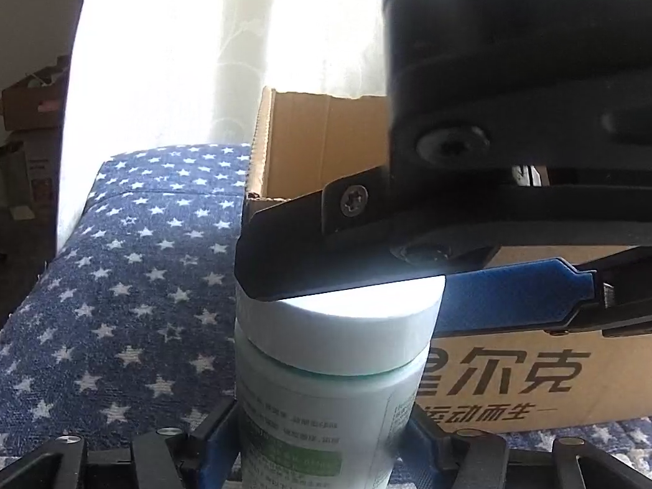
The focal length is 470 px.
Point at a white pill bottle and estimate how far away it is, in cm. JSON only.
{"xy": [326, 367], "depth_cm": 9.6}
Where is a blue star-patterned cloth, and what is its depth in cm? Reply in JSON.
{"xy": [84, 348], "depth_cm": 21.4}
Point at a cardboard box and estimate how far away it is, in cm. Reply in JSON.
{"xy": [32, 103], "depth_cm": 93.9}
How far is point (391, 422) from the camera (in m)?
0.109
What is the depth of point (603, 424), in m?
0.201
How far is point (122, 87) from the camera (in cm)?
37.5
